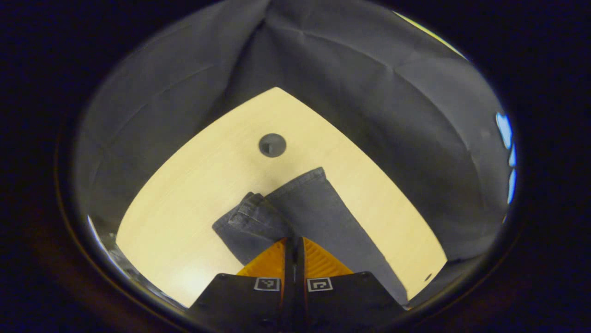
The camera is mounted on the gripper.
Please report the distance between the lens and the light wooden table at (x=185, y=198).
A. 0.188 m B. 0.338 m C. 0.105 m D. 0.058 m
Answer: A
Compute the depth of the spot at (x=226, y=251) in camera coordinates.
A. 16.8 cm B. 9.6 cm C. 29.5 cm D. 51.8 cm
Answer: A
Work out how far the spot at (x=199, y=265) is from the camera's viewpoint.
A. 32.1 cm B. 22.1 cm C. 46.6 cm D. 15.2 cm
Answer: D
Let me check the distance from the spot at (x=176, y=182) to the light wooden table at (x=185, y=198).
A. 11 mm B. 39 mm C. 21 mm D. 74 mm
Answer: B
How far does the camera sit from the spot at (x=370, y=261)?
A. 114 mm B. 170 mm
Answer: B
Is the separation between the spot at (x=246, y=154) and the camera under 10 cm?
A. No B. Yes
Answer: A
